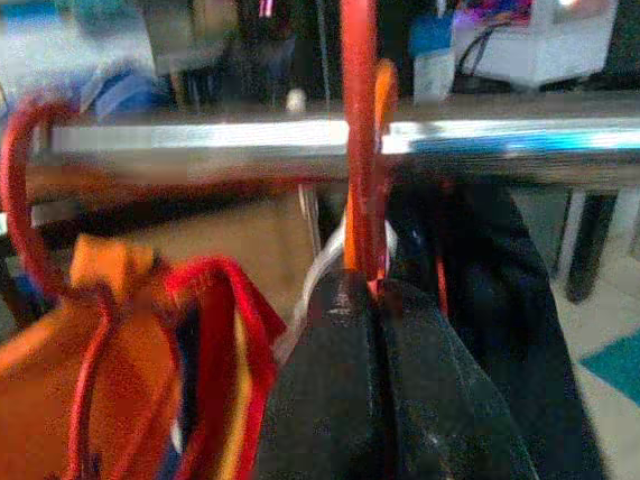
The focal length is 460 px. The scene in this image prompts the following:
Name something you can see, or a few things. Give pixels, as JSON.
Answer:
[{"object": "thin orange plastic hanger", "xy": [360, 137]}]

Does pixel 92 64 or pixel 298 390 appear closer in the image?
pixel 298 390

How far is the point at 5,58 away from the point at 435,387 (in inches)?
43.40

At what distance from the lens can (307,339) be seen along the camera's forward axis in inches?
2.87

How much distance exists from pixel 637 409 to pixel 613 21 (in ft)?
2.53

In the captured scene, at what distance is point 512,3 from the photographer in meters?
0.91

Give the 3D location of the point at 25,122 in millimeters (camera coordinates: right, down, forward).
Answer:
(-93, -37, 144)

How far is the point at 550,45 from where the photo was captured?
2.663 ft

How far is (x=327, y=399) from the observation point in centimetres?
6.2

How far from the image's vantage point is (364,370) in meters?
0.07

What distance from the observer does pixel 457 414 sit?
6.0 centimetres

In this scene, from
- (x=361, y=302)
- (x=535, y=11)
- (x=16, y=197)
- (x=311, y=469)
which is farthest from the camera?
(x=535, y=11)

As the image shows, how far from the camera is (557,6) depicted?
0.78m

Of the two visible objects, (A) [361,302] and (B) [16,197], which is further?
(B) [16,197]

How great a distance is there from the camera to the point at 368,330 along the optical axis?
0.07 m

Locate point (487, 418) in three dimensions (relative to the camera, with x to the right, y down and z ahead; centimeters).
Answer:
(2.3, 2.4, 6.1)

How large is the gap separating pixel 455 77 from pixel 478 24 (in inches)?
4.49
